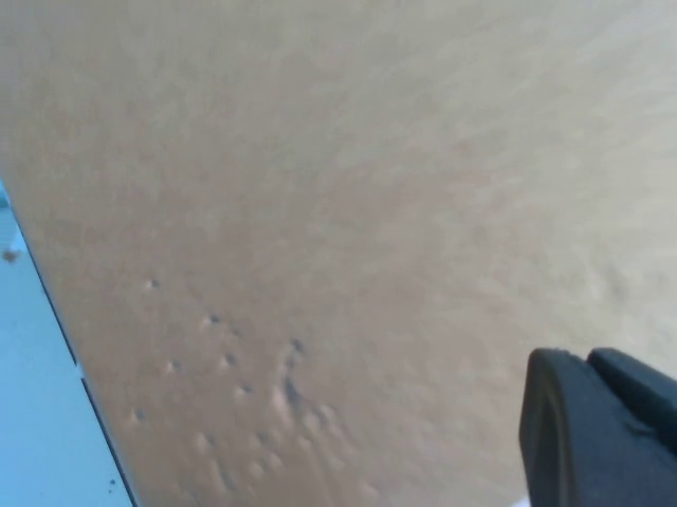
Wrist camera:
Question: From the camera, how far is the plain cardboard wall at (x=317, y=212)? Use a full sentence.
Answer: In camera coordinates, the plain cardboard wall at (x=317, y=212) has a depth of 0.184 m.

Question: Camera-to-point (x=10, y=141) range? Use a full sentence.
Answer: Measured from the camera, point (x=10, y=141) is 0.181 m away.

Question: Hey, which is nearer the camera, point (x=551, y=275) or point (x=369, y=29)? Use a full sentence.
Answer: Comparing point (x=551, y=275) and point (x=369, y=29), the smaller distance from the camera belongs to point (x=551, y=275).

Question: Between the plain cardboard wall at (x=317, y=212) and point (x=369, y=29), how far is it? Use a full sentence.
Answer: The distance from point (x=369, y=29) to the plain cardboard wall at (x=317, y=212) is 0.078 m.

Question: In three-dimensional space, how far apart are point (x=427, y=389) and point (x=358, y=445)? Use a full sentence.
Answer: The distance from point (x=427, y=389) to point (x=358, y=445) is 0.023 m.

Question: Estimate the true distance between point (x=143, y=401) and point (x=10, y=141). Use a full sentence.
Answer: The segment joining point (x=143, y=401) and point (x=10, y=141) has a length of 0.086 m.

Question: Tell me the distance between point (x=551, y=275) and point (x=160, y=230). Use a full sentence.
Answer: The real-world distance between point (x=551, y=275) and point (x=160, y=230) is approximately 0.111 m.

